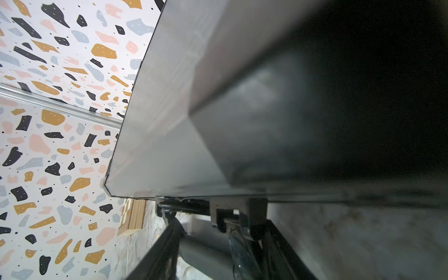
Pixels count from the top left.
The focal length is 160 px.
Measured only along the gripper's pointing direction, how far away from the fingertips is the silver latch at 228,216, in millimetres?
6 millimetres
